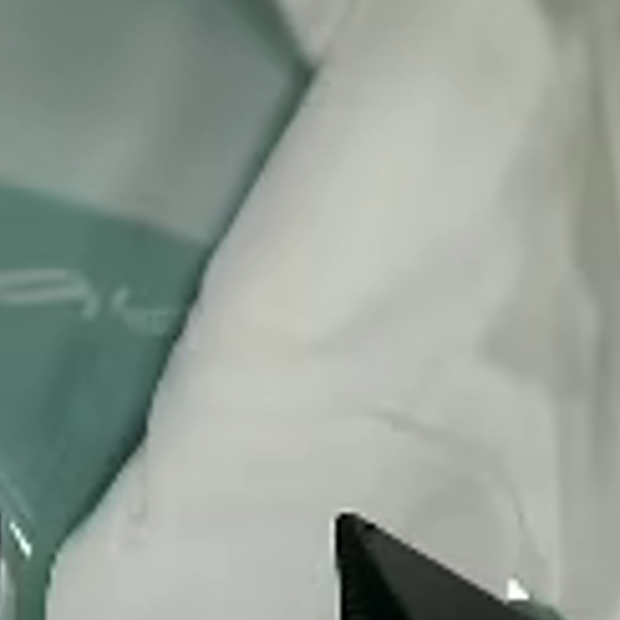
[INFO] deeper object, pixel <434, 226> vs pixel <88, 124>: pixel <434, 226>
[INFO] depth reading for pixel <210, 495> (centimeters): 30.1
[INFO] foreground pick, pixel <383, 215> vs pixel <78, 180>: pixel <78, 180>
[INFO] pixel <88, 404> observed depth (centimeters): 26.4
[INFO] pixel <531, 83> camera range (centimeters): 30.3
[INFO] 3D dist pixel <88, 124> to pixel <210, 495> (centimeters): 10.7
